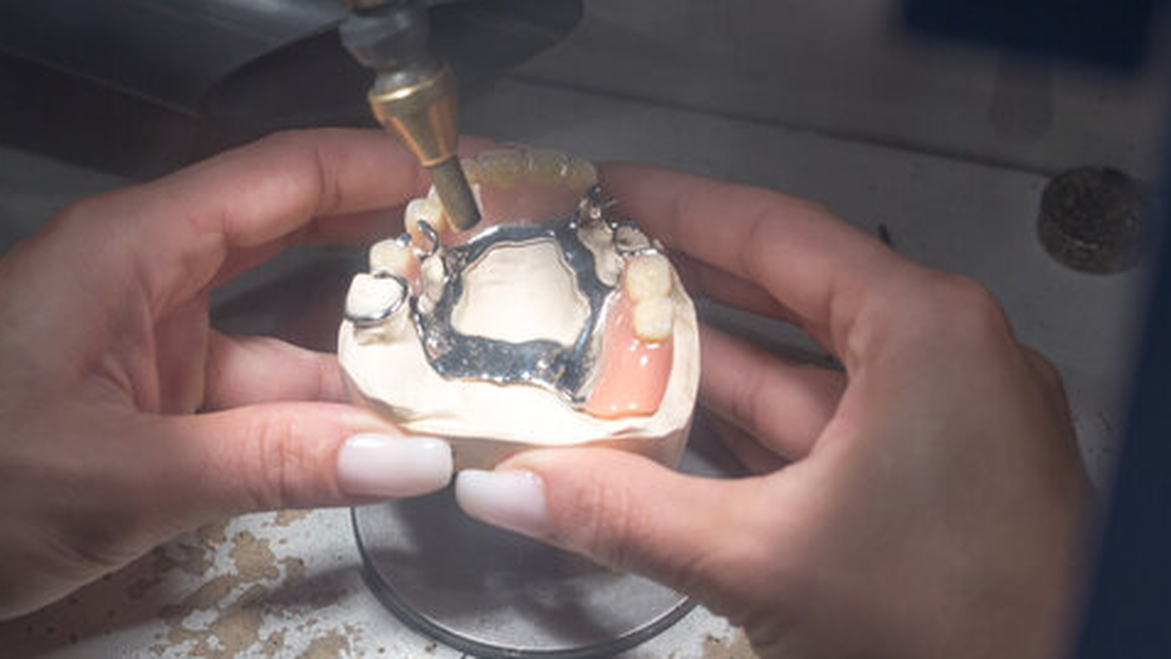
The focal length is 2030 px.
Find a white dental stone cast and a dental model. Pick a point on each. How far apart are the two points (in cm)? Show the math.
White dental stone cast: at (520, 317), depth ≈ 41.3 cm
Dental model: at (525, 322), depth ≈ 41.2 cm
Difference in the image plane ≈ 0.1 cm
Depth difference = 41.3 − 41.2 = 0.1 cm
Total distance = √(difference in the image plane² + depth difference²) = √(0.1² + 0.1²) = 0.1 cm
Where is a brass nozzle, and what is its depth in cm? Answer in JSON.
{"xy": [429, 135], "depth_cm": 35.4}
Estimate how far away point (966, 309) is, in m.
0.385
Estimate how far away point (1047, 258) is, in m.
0.495
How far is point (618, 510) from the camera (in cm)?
36.9
